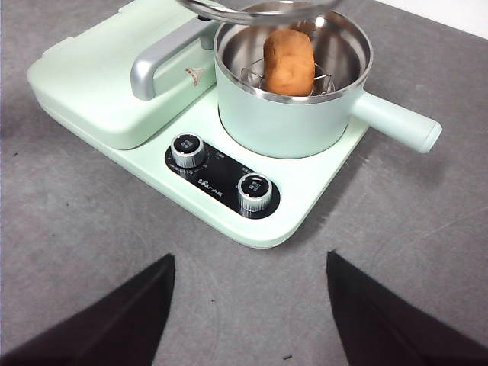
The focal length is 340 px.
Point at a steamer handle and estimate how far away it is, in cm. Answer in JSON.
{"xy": [414, 130], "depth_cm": 31.4}
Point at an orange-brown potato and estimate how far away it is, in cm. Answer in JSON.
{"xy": [288, 49], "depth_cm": 33.9}
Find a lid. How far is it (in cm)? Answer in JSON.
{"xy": [232, 17], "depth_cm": 30.3}
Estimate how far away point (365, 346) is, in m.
0.09
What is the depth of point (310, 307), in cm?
33.5
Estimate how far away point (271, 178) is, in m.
0.35
